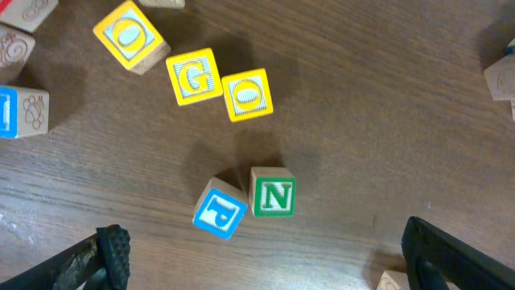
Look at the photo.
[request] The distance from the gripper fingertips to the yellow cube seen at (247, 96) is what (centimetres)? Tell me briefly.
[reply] 10.4 centimetres in a straight line.
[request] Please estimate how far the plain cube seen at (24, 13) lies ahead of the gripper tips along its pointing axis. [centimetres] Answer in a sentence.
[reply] It's 10.9 centimetres.
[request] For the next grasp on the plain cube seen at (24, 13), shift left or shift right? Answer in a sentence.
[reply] I'd say left.
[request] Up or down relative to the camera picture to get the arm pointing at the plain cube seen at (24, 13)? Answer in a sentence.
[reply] Move up in the image.
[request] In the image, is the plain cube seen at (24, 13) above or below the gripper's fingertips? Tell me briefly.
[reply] In the image, the plain cube seen at (24, 13) is above the gripper's fingertips.
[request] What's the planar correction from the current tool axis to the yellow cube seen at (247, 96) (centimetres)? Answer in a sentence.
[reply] Go 0.6 centimetres to the left and 2.5 centimetres up.
